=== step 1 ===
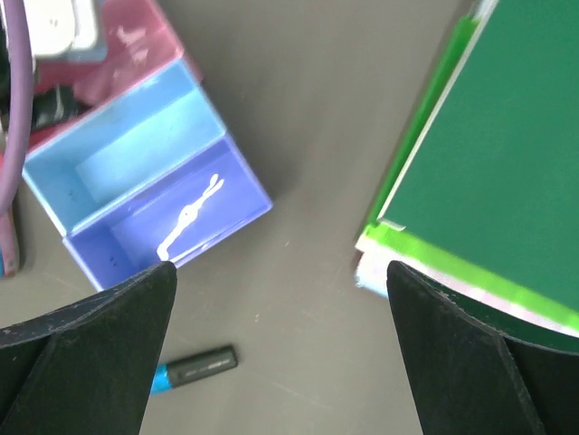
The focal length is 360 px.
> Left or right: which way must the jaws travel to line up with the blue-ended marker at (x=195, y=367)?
left
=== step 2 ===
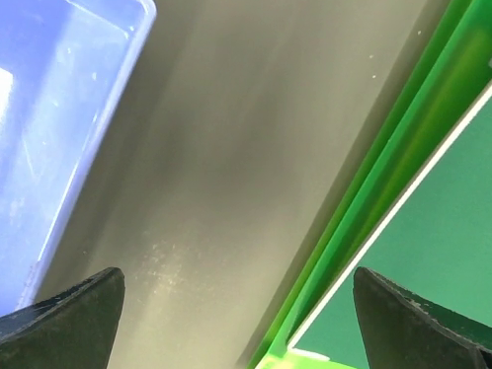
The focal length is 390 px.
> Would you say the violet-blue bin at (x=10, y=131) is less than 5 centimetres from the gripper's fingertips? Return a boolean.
false
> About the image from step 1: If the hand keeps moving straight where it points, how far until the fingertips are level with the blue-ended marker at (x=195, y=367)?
4.0 centimetres
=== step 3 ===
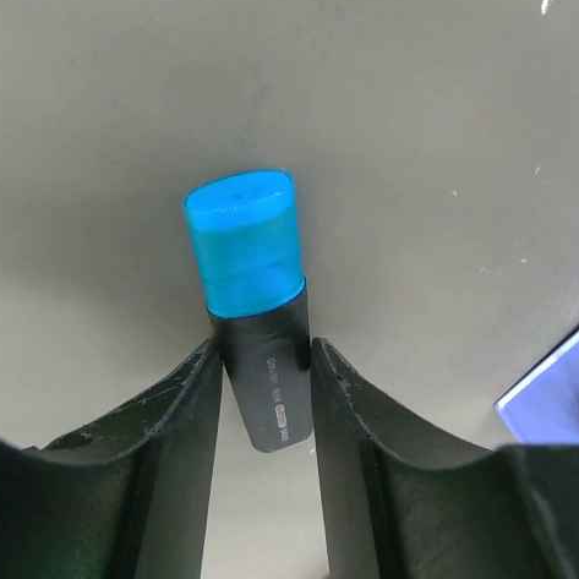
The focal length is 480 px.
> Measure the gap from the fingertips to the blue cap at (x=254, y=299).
3.3 centimetres
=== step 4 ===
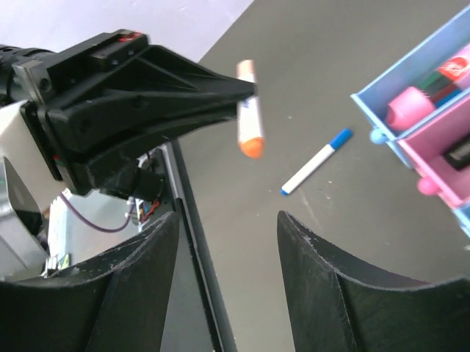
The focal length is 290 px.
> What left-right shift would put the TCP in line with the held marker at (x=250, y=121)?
right: 1.3 centimetres
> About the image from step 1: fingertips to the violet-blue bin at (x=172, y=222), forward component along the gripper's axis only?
15.6 centimetres
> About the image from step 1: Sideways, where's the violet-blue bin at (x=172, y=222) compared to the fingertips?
left: 11.8 centimetres
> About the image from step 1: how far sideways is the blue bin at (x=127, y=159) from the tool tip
left: 16.7 centimetres
